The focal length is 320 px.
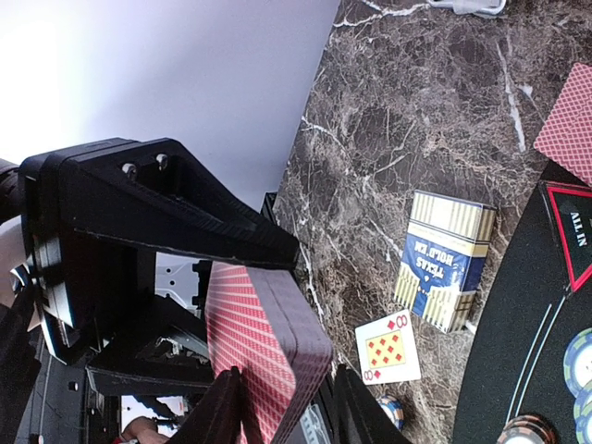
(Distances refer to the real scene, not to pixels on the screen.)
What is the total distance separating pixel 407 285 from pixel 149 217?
203mm

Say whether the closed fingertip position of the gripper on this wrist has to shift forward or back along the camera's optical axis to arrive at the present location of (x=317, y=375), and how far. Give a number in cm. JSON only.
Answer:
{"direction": "back", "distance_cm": 2.0}

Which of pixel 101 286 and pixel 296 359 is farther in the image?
pixel 101 286

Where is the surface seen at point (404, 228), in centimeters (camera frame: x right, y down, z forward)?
(10.3, 0.5, 26.6)

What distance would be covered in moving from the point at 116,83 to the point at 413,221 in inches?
18.62

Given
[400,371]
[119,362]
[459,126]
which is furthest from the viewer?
[400,371]

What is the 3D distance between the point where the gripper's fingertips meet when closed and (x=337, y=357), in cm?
28.5

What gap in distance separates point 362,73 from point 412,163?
0.147 metres

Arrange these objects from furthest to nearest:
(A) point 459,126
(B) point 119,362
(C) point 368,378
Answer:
(C) point 368,378, (A) point 459,126, (B) point 119,362

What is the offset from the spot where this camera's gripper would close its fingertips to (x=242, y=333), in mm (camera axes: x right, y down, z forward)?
(-14, -17, 1)

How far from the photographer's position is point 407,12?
0.259m

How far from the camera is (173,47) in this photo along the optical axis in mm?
417

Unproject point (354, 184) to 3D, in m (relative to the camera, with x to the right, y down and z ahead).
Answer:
(0.075, -0.043, 0.349)

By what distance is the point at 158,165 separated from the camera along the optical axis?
112mm

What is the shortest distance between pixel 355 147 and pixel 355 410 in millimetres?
316

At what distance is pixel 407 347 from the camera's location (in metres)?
0.247

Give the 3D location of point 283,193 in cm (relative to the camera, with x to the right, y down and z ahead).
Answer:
(-0.7, -5.1, 55.5)

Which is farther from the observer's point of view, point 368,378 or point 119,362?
point 368,378

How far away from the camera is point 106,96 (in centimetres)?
43.1

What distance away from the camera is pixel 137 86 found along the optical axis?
43.7cm

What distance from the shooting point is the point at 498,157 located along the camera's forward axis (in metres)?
0.178

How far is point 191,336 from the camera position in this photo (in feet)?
0.489

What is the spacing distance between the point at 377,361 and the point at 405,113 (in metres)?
0.238

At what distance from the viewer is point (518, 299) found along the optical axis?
0.508 ft

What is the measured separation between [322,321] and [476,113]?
0.302m

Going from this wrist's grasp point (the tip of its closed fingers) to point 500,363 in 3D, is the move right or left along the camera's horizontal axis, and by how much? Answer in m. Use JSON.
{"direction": "right", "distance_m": 0.137}

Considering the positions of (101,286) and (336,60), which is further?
(336,60)
